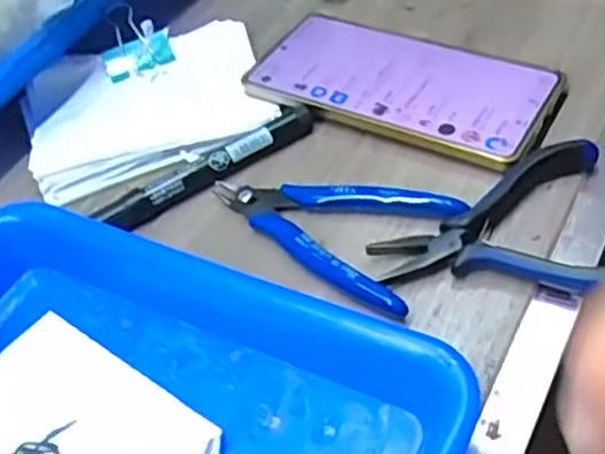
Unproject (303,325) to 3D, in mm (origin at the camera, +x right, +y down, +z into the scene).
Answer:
(1, 40, 307)

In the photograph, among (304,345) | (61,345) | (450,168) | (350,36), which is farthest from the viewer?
(350,36)

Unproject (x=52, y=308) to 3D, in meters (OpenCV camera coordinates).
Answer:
(-0.116, 0.038, 0.359)

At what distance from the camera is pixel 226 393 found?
31.3cm

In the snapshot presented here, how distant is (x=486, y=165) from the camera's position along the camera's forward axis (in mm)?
366

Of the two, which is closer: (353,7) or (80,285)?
(80,285)

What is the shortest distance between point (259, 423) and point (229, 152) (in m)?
0.148

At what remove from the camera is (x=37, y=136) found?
43.4 cm

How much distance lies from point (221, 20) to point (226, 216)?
0.544 feet

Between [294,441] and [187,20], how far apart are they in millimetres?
299

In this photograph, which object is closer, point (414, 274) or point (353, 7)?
point (414, 274)

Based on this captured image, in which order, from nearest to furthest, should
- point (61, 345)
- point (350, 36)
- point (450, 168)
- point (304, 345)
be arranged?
point (304, 345)
point (61, 345)
point (450, 168)
point (350, 36)

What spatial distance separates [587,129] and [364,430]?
0.216m

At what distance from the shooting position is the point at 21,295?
371 millimetres

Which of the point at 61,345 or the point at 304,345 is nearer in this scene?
the point at 304,345

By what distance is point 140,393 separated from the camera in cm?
31.9

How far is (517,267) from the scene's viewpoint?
31.9 centimetres

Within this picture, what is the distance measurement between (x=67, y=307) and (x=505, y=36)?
0.284 m

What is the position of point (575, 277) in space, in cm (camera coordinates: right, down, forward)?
(11.3, 2.1, 30.9)

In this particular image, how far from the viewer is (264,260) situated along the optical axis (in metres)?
0.364

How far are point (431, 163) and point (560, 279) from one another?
9.8 cm

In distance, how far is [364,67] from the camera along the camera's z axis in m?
0.419

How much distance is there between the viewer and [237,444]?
297 mm
